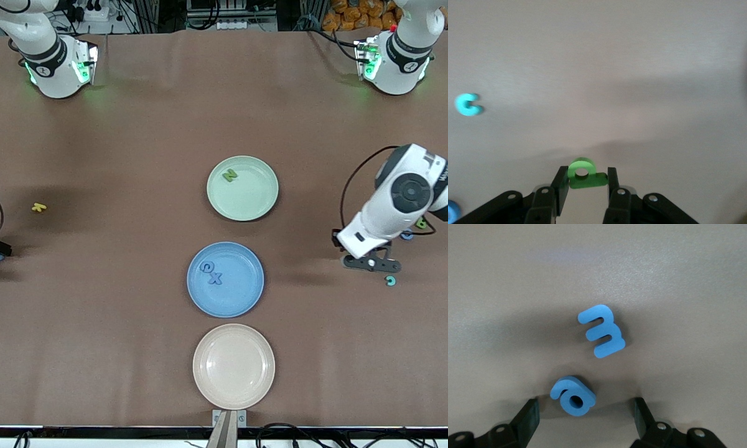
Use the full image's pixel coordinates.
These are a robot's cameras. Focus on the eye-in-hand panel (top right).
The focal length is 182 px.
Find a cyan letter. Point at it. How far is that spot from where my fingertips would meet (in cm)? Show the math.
Where the fingertips would meet: pixel (587, 182), depth: about 16.4 cm
Cyan letter: pixel (467, 104), depth: about 20.0 cm
Forward = object depth - fingertip depth = 20.0 - 16.4 = 3.6 cm
Right of the fingertips: about -13.7 cm
Down from the fingertips: about -7.3 cm
Straight-line distance = sqrt(forward^2 + right^2 + down^2) = sqrt(3.6^2 + (-13.7)^2 + (-7.3)^2) = 15.9 cm
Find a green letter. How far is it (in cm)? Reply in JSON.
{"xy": [588, 180], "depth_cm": 14.9}
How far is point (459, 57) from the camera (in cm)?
19.9
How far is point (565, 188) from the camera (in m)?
0.145
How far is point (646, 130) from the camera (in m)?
0.214
